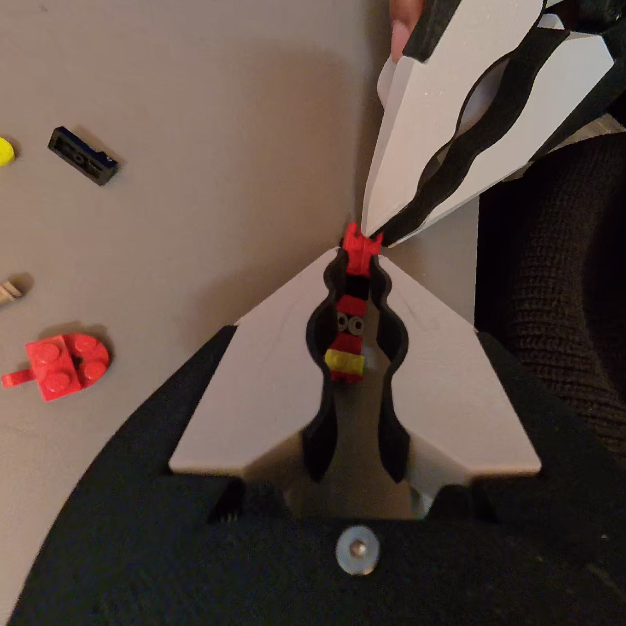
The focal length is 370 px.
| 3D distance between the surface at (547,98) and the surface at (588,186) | 4 in |
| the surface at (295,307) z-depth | 4 in |
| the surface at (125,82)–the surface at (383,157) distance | 4 in |
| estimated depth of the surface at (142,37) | 5 in |
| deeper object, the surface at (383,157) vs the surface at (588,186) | The surface at (588,186) |
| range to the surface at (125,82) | 5 in |
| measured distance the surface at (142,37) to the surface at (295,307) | 4 in |
